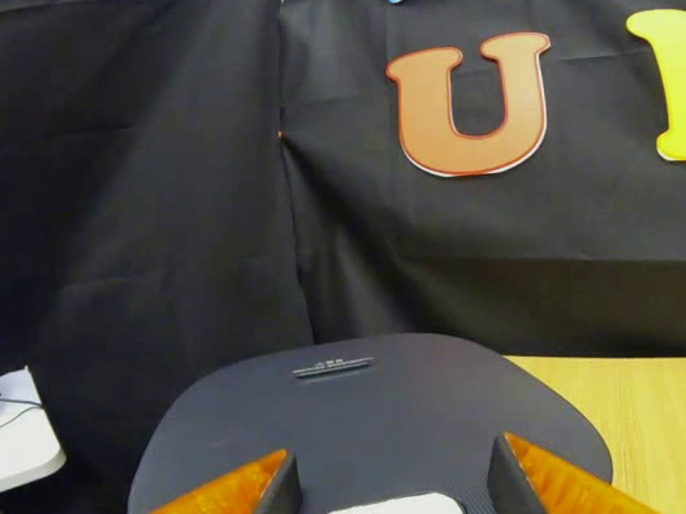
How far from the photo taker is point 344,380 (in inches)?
8.20

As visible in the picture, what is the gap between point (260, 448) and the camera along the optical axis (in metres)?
0.155

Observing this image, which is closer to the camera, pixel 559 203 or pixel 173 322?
pixel 559 203

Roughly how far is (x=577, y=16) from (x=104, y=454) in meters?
1.300

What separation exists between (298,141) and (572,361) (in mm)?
692

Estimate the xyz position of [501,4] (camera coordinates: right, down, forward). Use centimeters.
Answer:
(24.8, -50.5, 55.1)

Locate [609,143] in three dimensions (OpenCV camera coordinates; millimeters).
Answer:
(367, -192, 476)

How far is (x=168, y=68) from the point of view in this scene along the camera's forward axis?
0.746 meters

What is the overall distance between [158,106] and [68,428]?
789 mm

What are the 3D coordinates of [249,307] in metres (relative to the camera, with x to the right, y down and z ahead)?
(-0.197, 0.117, 0.840)

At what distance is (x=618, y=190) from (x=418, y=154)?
1.107 ft

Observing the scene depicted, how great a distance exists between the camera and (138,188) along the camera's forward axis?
754 millimetres

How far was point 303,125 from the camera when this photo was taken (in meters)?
0.824

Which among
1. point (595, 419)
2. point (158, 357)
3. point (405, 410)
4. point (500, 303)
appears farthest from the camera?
point (158, 357)

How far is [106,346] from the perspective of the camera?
0.733 metres

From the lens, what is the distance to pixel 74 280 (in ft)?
2.321

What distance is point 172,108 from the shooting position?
2.514ft

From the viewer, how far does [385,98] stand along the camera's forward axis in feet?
2.377

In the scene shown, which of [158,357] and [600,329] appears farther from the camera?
[158,357]

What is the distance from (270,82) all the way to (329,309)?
587mm

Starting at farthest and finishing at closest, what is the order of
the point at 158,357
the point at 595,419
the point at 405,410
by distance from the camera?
the point at 158,357 > the point at 595,419 > the point at 405,410

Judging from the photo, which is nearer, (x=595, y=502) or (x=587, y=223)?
(x=595, y=502)

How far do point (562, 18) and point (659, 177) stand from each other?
12.78 inches
